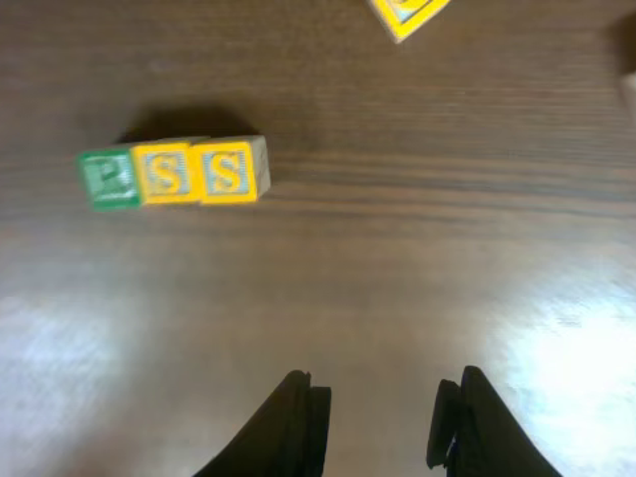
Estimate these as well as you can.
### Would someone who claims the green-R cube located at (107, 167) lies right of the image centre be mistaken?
yes

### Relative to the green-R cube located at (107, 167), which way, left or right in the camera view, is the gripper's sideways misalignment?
right

